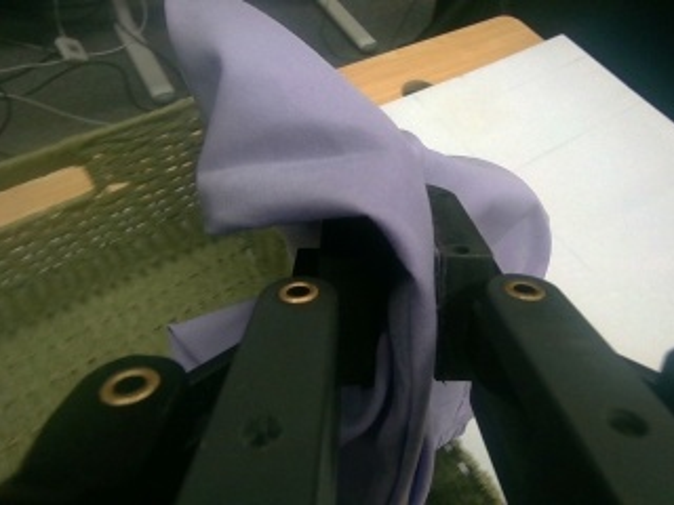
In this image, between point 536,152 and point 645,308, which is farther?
point 536,152

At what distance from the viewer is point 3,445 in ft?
1.014

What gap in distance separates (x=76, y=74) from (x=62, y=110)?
0.527 ft

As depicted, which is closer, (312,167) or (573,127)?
(312,167)

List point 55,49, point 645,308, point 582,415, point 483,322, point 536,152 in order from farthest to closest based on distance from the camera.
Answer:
point 55,49
point 536,152
point 645,308
point 483,322
point 582,415

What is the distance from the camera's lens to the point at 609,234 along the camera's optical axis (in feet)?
1.497

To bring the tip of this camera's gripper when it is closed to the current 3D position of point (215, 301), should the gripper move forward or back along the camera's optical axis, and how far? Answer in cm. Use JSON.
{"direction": "forward", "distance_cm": 26.6}

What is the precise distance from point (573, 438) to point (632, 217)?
51.7cm

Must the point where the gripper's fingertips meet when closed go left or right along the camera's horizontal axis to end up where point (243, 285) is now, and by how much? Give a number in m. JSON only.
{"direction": "left", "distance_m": 0.088}

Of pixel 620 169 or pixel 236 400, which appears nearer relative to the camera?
pixel 236 400

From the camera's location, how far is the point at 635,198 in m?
0.488

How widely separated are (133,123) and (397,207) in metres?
0.281

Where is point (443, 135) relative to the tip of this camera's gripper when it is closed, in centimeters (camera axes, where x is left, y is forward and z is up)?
(-10.9, 40.3, 12.7)

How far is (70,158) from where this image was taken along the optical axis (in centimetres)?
30.8

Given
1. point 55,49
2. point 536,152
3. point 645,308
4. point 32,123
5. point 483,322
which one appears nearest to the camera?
point 483,322

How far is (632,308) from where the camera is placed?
41.2 centimetres

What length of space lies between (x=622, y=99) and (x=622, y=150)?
0.333ft

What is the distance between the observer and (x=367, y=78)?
0.568m

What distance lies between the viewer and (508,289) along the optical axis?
0.257 feet

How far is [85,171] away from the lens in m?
0.321

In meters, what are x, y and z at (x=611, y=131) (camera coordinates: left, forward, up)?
(-0.340, 0.545, 0.150)

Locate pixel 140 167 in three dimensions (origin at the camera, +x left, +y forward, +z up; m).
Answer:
(0.145, 0.345, 0.063)

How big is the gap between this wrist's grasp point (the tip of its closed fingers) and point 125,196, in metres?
0.307

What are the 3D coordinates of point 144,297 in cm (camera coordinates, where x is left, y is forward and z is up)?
(15.2, 37.1, -3.6)

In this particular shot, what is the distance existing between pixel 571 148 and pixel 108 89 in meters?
1.389

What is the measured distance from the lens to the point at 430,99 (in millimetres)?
540

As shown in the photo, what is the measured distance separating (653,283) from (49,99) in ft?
5.186
